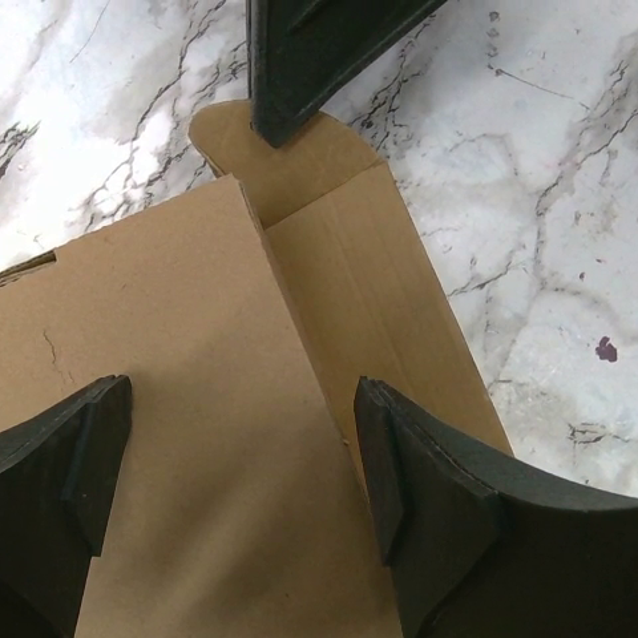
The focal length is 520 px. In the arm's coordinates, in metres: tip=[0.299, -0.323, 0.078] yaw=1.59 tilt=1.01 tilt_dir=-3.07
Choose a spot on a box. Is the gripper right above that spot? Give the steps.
Box: at (241, 328)
Spot straight below the gripper: (241, 391)
Gap right in the image ≈ 0.000 m
Gap up in the image ≈ 0.018 m
Image right, in the arm's axes = (cos(yaw), sin(yaw)) = (cos(1.59), sin(1.59)) = (-0.019, 1.000)
Image up, in the arm's axes = (-sin(yaw), cos(yaw)) = (-1.000, -0.019)
Move = gap right · image right + gap up · image up = 0.000 · (-0.019, 1.000) + 0.018 · (-1.000, -0.019) = (-0.018, 0.000) m
Target = tip + move = (0.299, -0.323) + (-0.018, 0.000) = (0.281, -0.323) m
Length of the move = √((-0.018)² + 0.000²) = 0.018 m
Lined up (within 0.02 m)? 0.018 < 0.02, so yes
